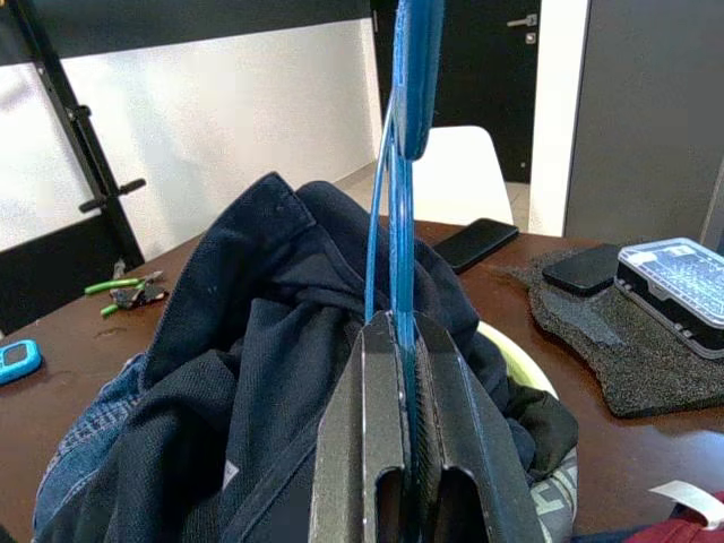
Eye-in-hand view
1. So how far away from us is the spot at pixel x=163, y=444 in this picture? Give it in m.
0.179
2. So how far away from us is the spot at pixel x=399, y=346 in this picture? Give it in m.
0.090
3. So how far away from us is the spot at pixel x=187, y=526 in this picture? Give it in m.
0.164
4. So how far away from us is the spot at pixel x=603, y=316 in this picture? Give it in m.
0.479
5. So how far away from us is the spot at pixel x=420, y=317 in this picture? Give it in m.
0.097
